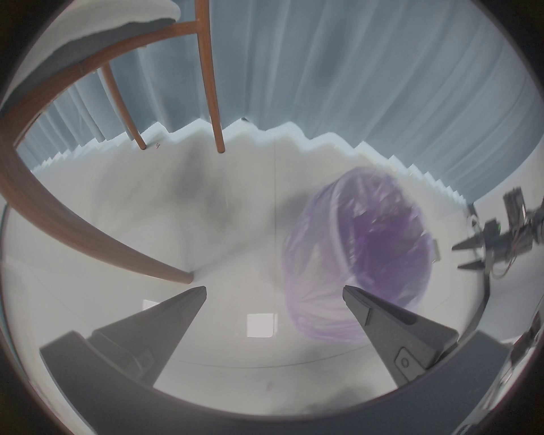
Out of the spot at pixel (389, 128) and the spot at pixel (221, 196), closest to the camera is the spot at pixel (221, 196).
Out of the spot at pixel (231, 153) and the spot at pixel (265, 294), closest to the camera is the spot at pixel (265, 294).
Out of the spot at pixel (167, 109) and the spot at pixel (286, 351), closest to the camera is the spot at pixel (286, 351).
